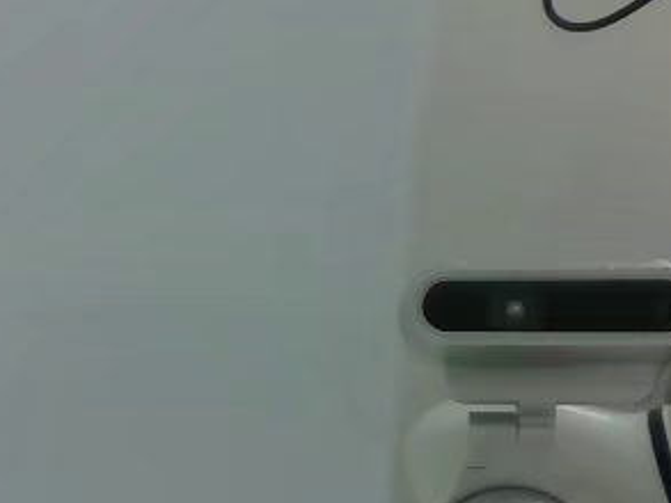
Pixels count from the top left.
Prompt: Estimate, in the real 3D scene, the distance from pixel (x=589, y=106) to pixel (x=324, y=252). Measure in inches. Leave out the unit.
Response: 36.7

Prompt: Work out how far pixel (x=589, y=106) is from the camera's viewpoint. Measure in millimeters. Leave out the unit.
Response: 1706

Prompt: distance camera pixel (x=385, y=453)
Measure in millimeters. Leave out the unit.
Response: 842

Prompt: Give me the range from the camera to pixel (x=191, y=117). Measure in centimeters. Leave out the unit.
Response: 84.9

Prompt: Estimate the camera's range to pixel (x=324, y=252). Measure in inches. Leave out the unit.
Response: 33.2

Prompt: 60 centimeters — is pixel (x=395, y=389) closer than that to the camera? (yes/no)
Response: No.

